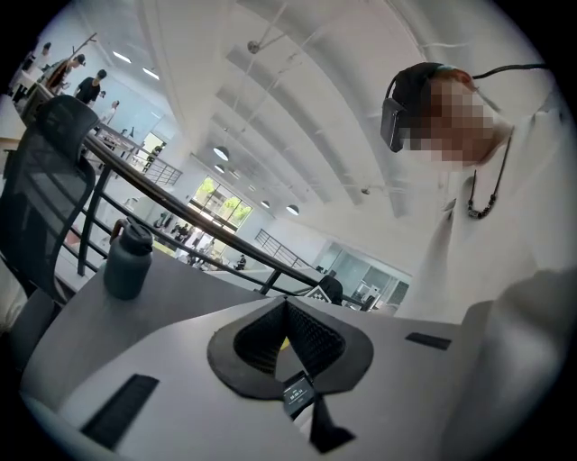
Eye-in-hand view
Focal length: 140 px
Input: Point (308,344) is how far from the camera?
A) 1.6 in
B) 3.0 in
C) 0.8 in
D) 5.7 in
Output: B) 3.0 in
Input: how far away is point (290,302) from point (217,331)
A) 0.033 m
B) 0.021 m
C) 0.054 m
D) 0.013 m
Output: C) 0.054 m
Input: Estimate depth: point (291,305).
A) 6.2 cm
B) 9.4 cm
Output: B) 9.4 cm
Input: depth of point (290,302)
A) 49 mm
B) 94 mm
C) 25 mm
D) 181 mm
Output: B) 94 mm
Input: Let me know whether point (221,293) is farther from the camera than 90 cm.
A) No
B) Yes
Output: A) No
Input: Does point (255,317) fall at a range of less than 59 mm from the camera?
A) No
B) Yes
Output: A) No
